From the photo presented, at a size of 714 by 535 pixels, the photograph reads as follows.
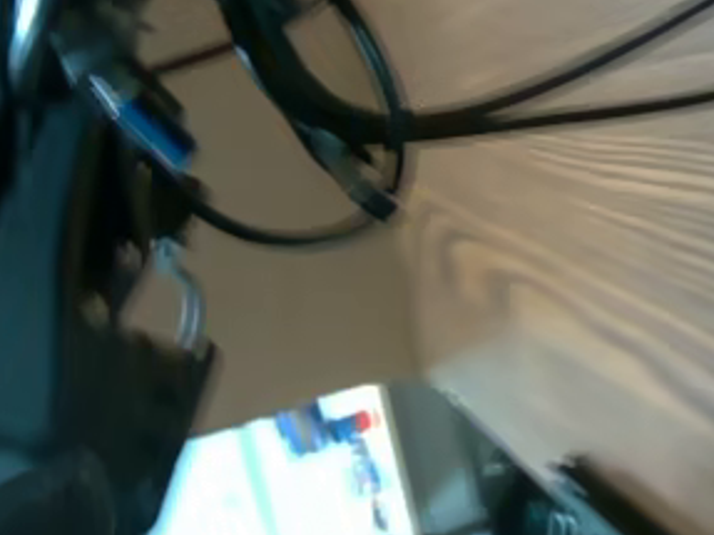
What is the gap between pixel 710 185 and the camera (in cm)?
32.1

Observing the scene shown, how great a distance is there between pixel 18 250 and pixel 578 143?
13.31 inches

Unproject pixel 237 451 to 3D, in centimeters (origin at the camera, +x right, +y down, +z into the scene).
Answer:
(-30.9, 49.6, 233.5)

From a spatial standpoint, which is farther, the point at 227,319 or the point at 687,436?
the point at 227,319

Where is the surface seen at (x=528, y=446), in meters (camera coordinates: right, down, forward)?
(0.143, 0.148, 0.667)

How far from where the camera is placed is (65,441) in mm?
160

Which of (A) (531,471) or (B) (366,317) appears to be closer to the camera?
(A) (531,471)

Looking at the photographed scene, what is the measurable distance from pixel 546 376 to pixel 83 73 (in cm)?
49.0

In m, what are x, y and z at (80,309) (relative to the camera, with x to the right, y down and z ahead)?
(-0.050, 0.007, 0.163)

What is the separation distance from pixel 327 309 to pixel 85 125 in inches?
30.37

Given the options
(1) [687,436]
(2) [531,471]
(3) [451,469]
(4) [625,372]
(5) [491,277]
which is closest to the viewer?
(1) [687,436]

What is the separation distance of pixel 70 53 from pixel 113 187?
0.04 m

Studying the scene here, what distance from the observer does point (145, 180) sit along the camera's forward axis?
0.610 feet

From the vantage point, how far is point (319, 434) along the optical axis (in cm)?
228.1

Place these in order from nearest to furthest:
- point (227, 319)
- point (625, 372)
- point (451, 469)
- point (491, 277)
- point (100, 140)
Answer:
point (100, 140)
point (625, 372)
point (491, 277)
point (227, 319)
point (451, 469)

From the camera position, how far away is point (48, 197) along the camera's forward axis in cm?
14.6

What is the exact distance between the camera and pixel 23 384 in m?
0.15

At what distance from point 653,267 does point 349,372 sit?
22.79 inches

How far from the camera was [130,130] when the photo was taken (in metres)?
0.14

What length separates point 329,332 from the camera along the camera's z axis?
0.92 metres

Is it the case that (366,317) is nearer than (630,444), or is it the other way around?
(630,444)

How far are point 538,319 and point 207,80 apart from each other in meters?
0.45

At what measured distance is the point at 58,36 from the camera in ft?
0.45
